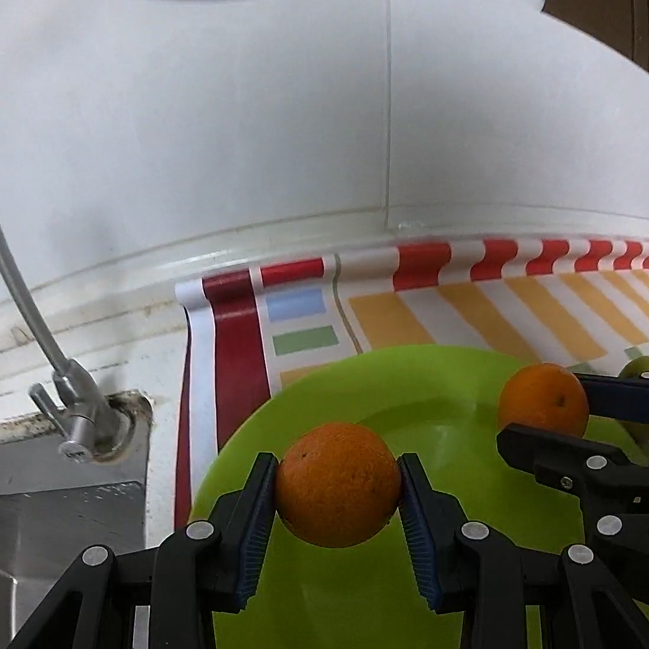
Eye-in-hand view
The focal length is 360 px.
the orange located at <339, 476> camera distance (cm)	9.8
breadth of the orange located at <339, 476> (cm)	3.7
